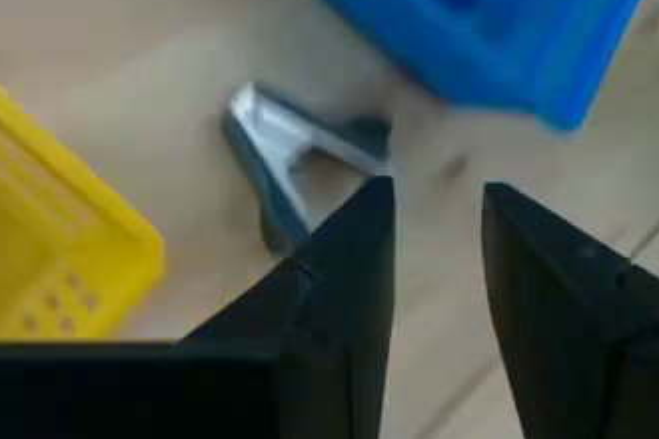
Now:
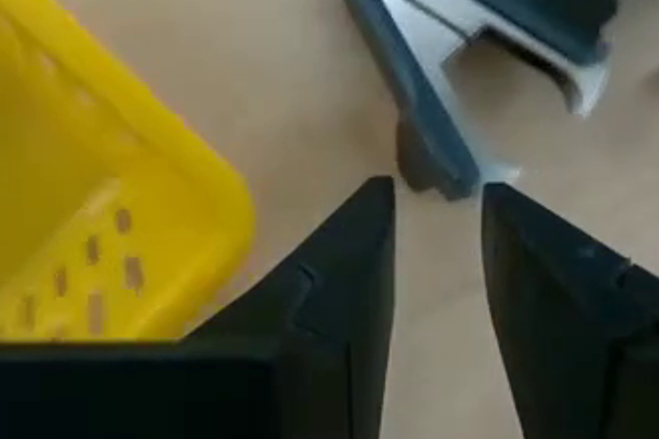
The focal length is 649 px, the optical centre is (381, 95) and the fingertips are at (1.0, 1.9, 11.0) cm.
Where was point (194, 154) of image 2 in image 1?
[132, 224]
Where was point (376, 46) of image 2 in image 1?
[242, 159]
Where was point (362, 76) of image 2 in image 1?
[233, 182]
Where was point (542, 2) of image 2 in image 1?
[350, 125]
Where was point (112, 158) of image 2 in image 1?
[60, 242]
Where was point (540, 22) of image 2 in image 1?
[347, 138]
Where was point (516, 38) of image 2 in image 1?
[332, 151]
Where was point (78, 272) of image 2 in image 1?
[43, 315]
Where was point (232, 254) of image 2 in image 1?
[152, 283]
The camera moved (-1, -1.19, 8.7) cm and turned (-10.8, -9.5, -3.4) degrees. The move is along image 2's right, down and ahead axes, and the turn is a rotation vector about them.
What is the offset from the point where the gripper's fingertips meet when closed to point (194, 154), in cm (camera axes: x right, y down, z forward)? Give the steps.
Same point in image 1: (132, 224)
Lens distortion: small
Without the rotation = (132, 224) rotated by (10.8, 9.5, 3.4) degrees = (249, 86)
Disparity in y = 86 - 154 = -68 px
Pixels from centre = 86 - 95 = -9 px
Depth = (focal length × move down - pixels from centre × move ahead) / disparity = (649 × (-1.19) - (-9) × 8.7) / (-68) = (-772.31 - (-78.3)) / (-68) = -694.01 / (-68) = 10.2 cm
Right of the camera = (x - centre x) × depth / focal length = (194 - 381) × 10.2 / 649 = -2.9 cm
Down from the camera = (y - centre y) × depth / focal length = (154 - 95) × 10.2 / 649 = 0.9 cm
Offset = (right, down, depth) - fingertips = (-2.9, 0.9, 10.2) - (1.0, 1.9, 11.0) = (-3.9, -1.0, -0.8) cm
Would the fingertips close on that exact spot? maybe
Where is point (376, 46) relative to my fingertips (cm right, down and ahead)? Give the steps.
Same point in image 1: (242, 159)
Lens distortion: small
Without the rotation = (242, 159) rotated by (10.8, 9.5, 3.4) degrees = (352, 31)
Disparity in x = 352 - 376 = -24 px
Pixels from centre = 352 - 381 = -29 px
Depth = (focal length × move right - pixels from centre × move ahead) / disparity = (649 × (-1) - (-29) × 8.7) / (-24) = (-649 - (-252.3)) / (-24) = -396.7 / (-24) = 16.5 cm
Right of the camera = (x - centre x) × depth / focal length = (376 - 381) × 16.5 / 649 = -0.1 cm
Down from the camera = (y - centre y) × depth / focal length = (46 - 95) × 16.5 / 649 = -1.2 cm
Offset = (right, down, depth) - fingertips = (-0.1, -1.2, 16.5) - (1.0, 1.9, 11.0) = (-1.1, -3.1, 5.5) cm
Would the fingertips close on that exact spot? no
